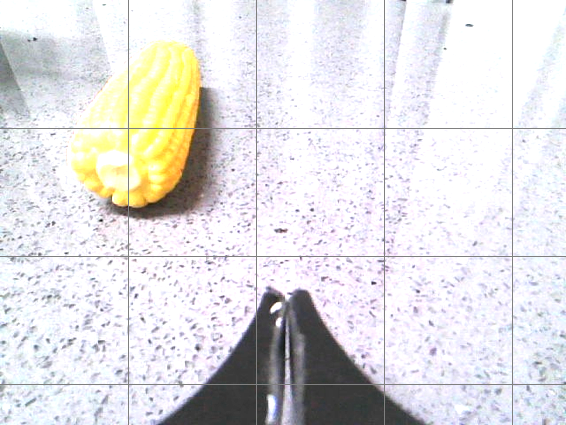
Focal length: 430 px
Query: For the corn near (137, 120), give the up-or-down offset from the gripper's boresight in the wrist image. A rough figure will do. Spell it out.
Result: Up: thirty-eight millimetres
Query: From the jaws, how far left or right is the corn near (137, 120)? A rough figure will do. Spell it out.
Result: Left: sixty-five millimetres
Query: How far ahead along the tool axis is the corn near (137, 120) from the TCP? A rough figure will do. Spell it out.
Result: Ninety-six millimetres
